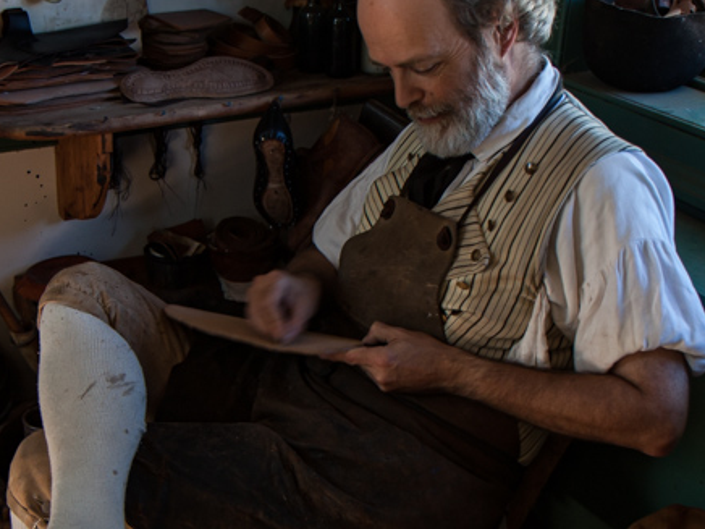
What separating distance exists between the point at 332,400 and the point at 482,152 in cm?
52

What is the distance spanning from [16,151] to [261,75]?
2.35ft

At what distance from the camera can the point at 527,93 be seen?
1868 mm

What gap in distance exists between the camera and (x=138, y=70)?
261cm

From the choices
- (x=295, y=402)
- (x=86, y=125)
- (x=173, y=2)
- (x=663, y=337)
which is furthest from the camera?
(x=173, y=2)

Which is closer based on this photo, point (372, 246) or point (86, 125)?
point (372, 246)

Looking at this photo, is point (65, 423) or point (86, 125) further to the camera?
point (86, 125)

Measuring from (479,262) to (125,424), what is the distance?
2.20ft

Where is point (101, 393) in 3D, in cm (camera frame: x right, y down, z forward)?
(-43, 22, 170)

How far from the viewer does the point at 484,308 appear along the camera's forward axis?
1819mm

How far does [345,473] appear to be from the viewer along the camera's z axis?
1.77m

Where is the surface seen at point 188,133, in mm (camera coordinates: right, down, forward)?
(-481, -381, 3001)

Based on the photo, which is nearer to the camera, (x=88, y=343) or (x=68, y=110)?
(x=88, y=343)

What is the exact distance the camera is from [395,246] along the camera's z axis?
195 cm

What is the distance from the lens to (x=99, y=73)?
2.59 m

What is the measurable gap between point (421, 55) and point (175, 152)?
4.51ft

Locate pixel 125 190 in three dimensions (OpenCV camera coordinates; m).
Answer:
(-0.66, -0.22, 2.96)

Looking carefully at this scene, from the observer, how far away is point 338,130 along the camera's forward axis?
271 centimetres

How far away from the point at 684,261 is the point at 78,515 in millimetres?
1235

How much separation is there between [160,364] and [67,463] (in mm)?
450

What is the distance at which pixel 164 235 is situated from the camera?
287cm

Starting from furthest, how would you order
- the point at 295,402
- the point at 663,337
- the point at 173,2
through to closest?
1. the point at 173,2
2. the point at 295,402
3. the point at 663,337

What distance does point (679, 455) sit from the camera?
1.86 metres
